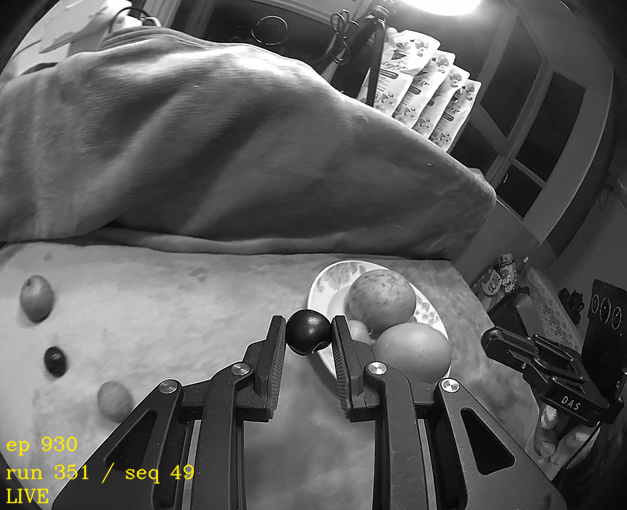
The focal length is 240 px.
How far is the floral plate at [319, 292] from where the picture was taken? 0.233 m.
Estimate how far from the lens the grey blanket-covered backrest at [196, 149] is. 0.175 m.
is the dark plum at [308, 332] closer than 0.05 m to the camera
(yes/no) No.
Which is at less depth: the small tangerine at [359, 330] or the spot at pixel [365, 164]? The small tangerine at [359, 330].
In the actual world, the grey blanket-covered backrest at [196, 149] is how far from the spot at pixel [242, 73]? 0.077 m.
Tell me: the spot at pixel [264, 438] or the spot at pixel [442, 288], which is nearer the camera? The spot at pixel [264, 438].
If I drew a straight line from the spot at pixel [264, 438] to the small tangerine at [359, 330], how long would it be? 0.120 m.
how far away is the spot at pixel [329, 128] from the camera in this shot 0.202 m.
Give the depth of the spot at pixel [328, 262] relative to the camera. 0.315 m.
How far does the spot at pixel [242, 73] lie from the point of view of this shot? 0.150 m.
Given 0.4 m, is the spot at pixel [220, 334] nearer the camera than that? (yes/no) Yes.
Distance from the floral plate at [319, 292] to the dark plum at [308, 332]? 0.119 m.
